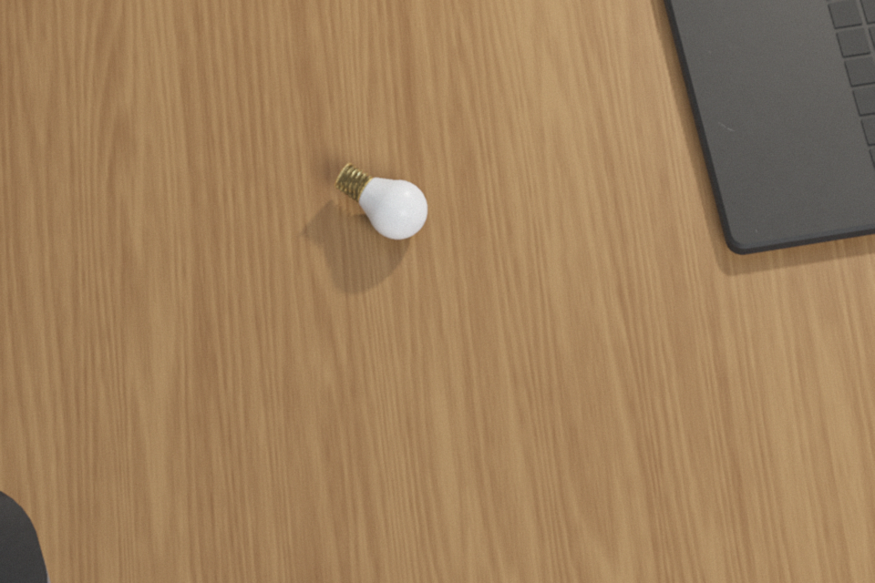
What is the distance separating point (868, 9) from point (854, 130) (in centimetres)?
7.9

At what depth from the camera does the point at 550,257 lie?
62.38 inches

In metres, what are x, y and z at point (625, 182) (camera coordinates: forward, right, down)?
(1.605, 0.105, -0.060)

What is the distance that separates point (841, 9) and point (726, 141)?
0.360 feet

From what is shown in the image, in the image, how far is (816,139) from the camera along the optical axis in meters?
1.607

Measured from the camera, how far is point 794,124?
5.284 ft

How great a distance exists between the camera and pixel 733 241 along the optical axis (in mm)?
1580

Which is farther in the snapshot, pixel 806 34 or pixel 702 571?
pixel 806 34

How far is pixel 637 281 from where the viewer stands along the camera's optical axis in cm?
158.0

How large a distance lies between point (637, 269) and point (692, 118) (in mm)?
100

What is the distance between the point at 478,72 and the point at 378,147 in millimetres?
74

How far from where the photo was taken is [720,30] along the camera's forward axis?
1.635 m

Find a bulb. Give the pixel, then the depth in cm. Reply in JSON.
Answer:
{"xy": [385, 201], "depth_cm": 156.2}

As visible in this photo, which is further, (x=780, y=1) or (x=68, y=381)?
(x=780, y=1)

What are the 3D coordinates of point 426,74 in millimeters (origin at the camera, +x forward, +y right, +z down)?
(1631, -6, -123)

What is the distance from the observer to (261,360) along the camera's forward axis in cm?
155.3

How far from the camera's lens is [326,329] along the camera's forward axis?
5.125 ft
